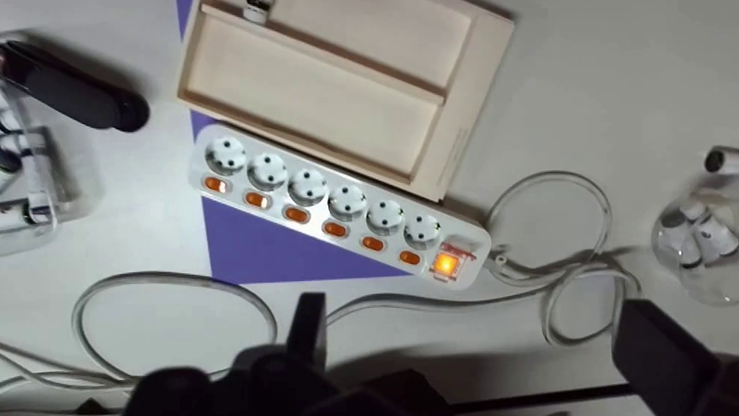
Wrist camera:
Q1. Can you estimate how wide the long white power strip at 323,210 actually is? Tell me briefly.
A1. My estimate is 7.2 cm.

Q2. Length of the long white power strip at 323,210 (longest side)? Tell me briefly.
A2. Looks like 31.5 cm.

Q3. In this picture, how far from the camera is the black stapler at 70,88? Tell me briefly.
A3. Estimated at 50.6 cm.

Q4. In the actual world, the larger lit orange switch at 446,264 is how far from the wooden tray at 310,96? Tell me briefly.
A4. Roughly 22.2 cm.

